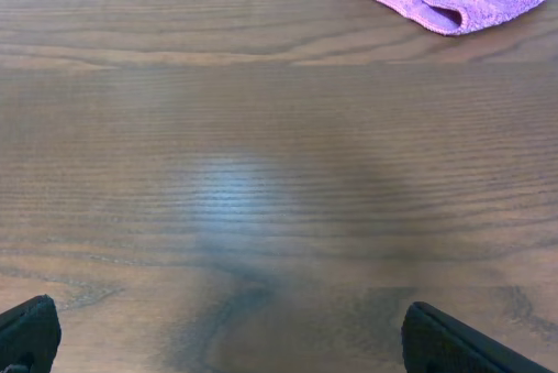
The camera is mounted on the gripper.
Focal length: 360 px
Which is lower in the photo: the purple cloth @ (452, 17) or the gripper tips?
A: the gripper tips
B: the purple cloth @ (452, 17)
A
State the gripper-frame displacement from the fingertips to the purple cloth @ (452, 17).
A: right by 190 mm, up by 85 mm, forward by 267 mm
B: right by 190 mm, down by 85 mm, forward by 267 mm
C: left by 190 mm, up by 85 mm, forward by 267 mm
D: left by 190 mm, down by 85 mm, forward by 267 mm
A
